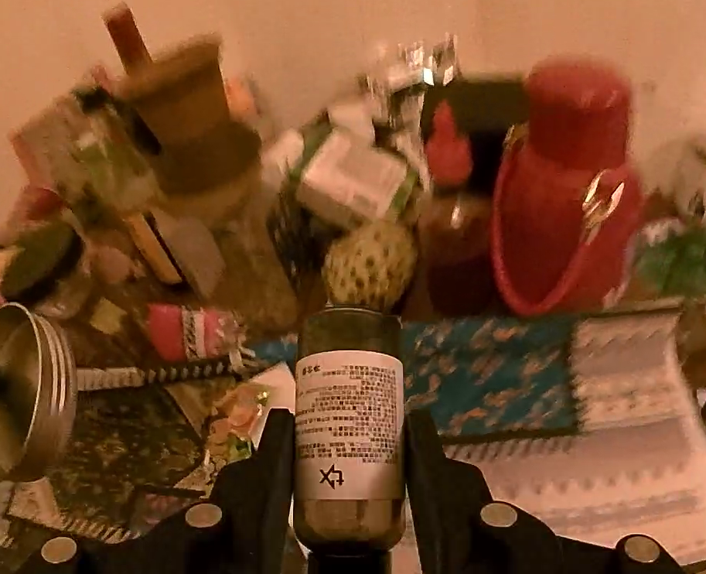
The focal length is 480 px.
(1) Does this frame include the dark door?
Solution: No
(2) Under 28 millimeters from the camera, the spot at pixel (127, 572)?
Solution: No
(3) I'd like to know which is nearer the camera: the cloth located at (520, 401) or the spot at pixel (457, 46). Answer NOT_FOUND if you can't see it.
Solution: cloth located at (520, 401)
(4) Estimate how far from the lens the red jug is. I need it in mm. Number only. Answer NOT_FOUND if you can't see it.
Solution: 265
(5) I need to know if the small bottle located at (349, 424) is closer than 200 millimeters to the camera. Answer NOT_FOUND if you can't see it.
Solution: Yes
